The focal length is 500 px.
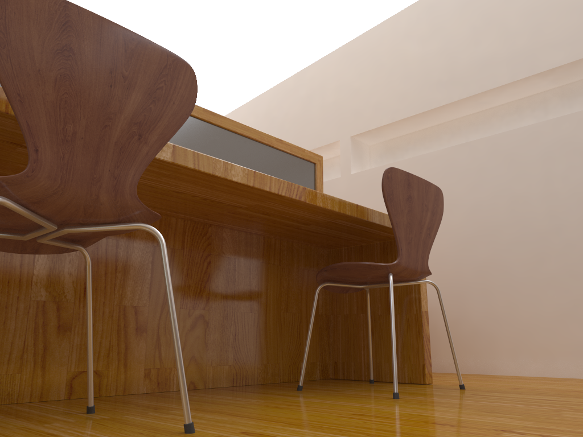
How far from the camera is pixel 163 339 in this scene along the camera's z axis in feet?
5.23

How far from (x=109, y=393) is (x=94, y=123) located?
0.91 m

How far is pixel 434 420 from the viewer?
39.0 inches

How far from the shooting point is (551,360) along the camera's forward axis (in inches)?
89.2

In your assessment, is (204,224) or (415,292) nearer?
(204,224)

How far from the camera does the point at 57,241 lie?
1.00 m

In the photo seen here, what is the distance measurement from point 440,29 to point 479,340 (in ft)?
5.86

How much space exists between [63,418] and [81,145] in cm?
57

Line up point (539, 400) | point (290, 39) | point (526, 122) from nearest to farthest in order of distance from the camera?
point (539, 400) → point (526, 122) → point (290, 39)

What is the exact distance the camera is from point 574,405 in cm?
124

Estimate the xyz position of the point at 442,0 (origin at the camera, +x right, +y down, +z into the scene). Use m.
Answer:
(0.90, -1.30, 3.01)

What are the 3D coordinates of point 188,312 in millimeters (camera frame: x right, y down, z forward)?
(-344, 312, 1680)

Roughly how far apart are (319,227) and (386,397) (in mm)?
655

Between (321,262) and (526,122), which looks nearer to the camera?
(321,262)

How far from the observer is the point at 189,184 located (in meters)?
1.34

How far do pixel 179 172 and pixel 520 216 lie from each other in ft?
6.12

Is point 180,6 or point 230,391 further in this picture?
point 180,6

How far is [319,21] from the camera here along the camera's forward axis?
12.8ft

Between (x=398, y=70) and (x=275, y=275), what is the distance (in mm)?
1771

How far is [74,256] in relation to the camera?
1431 millimetres

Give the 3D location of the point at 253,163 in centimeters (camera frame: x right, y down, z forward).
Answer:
(-16, -23, 209)

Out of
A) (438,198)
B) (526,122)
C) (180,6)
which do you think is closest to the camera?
(438,198)

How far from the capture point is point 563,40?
2481 millimetres
